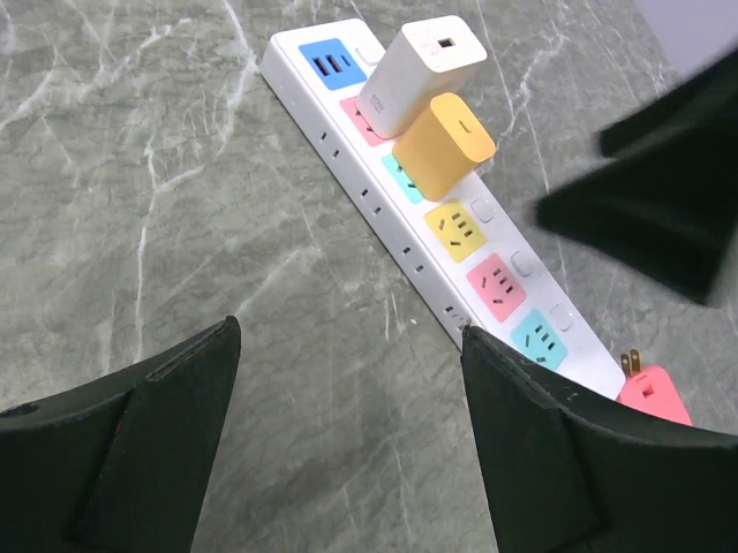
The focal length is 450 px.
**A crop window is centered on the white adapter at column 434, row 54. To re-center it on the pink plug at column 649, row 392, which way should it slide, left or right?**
right

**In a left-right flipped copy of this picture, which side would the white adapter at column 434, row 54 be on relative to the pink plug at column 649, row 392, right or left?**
right

